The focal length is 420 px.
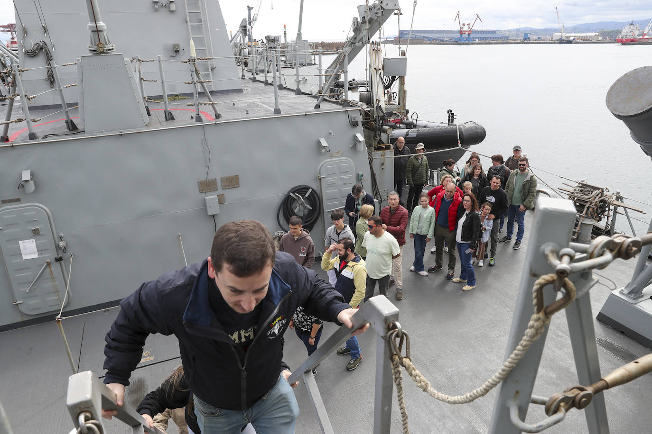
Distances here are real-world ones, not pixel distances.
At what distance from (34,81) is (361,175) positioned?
6529mm

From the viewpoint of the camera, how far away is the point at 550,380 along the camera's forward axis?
4.26m

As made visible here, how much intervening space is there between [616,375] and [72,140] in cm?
599

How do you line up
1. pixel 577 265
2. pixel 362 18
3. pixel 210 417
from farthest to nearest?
pixel 362 18 > pixel 210 417 > pixel 577 265

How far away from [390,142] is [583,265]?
9432 mm

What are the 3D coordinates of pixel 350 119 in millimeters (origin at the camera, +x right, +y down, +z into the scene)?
(407, -1632, 6961)

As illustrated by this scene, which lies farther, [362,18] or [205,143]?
[362,18]

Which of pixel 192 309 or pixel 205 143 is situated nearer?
pixel 192 309

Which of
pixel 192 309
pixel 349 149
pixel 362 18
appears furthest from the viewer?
pixel 362 18

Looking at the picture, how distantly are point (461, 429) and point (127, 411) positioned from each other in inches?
121

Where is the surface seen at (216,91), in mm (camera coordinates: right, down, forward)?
(-2433, -2803, 9297)

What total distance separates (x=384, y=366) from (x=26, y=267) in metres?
5.75

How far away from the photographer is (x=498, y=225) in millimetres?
6668

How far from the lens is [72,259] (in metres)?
5.67

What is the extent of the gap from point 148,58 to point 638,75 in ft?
26.7

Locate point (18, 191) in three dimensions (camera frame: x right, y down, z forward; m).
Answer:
(-3.88, -0.32, 5.27)

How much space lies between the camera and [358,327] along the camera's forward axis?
65.6 inches

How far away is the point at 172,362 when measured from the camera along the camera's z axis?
4.88 meters

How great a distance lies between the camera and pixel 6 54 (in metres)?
8.57

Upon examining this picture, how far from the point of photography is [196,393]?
77.6 inches

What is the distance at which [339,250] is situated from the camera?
430cm

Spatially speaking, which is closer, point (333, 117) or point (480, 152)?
point (333, 117)

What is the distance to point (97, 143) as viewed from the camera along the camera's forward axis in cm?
548
